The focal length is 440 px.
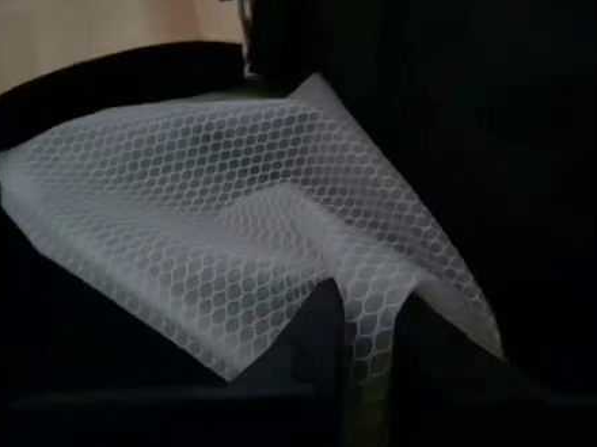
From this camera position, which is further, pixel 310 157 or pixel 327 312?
pixel 310 157

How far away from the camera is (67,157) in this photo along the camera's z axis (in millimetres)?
172

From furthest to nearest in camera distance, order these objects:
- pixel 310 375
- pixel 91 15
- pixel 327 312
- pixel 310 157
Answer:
pixel 91 15 > pixel 310 157 > pixel 327 312 > pixel 310 375

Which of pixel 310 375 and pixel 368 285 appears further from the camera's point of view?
pixel 368 285

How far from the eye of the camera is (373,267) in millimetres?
96

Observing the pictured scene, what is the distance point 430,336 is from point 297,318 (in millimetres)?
24

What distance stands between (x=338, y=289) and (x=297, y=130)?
79mm

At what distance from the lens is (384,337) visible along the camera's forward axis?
0.263 ft

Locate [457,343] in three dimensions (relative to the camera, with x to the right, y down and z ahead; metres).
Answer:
(0.026, 0.019, 0.070)

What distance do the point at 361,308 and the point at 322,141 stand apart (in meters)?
0.083

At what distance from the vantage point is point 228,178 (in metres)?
0.161

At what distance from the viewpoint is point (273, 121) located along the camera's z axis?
0.526ft

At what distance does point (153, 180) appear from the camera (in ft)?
0.542

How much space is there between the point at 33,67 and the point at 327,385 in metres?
0.391

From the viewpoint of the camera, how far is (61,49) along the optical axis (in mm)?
360

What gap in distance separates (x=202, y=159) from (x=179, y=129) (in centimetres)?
1.4

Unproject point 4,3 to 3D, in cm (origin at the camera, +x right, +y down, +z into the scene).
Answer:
(-25.4, -19.1, 38.6)

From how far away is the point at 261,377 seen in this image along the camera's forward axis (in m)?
0.060

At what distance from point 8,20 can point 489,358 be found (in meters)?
0.456

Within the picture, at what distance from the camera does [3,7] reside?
1.258 ft

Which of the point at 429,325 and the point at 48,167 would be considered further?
the point at 48,167

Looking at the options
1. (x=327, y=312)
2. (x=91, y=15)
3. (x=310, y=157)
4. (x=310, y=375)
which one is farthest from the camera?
(x=91, y=15)

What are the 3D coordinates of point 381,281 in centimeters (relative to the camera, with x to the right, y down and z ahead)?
(1.8, 1.2, 9.2)
